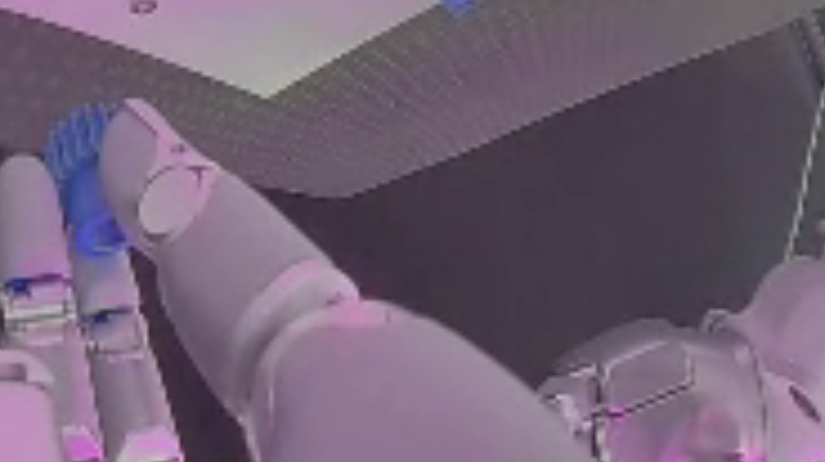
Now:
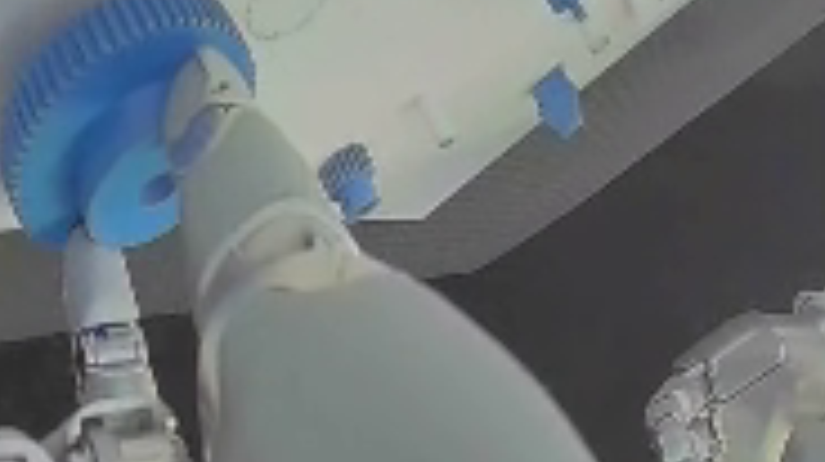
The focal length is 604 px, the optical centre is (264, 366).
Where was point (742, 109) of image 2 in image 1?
[647, 103]
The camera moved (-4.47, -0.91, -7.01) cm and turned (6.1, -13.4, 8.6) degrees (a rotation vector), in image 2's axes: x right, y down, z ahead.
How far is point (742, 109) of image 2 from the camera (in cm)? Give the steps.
Match in image 1: (647, 103)
Lens distortion: too large to triangulate
Depth: about 57.7 cm
